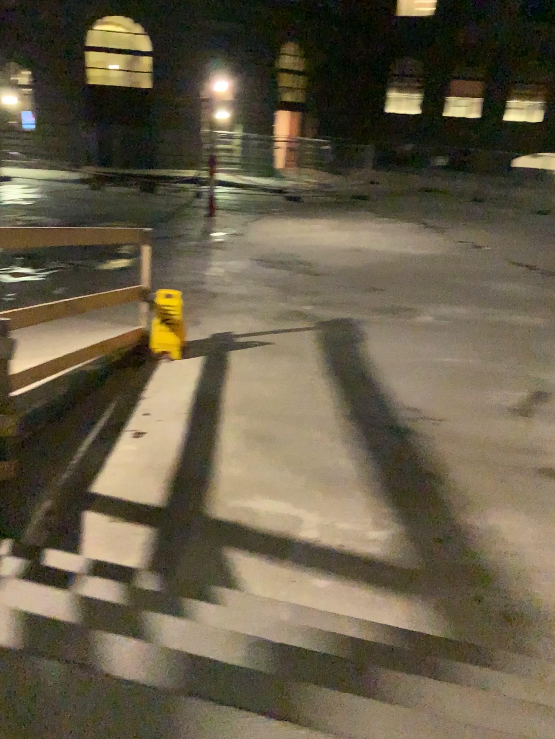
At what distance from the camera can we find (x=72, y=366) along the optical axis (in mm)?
4762

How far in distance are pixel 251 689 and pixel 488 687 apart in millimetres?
858

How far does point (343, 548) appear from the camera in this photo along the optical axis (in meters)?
3.44

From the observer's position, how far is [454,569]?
3.32 meters

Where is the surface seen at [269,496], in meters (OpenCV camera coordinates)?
(-0.05, 0.86, 3.88)

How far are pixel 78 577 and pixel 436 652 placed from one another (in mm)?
1502

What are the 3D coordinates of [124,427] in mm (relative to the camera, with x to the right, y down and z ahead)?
(-1132, 491, 4562)

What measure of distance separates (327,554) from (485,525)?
104 cm

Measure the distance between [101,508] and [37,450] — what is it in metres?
0.81

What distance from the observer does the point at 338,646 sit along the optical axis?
227cm

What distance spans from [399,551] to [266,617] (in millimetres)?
1176

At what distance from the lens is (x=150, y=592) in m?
2.56

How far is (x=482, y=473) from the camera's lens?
425 cm

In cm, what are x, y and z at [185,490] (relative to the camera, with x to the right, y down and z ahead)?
(-58, 82, 388)

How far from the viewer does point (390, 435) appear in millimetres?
4684

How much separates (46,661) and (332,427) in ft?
10.7

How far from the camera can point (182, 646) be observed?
1.99 m

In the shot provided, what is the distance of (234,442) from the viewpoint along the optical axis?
176 inches
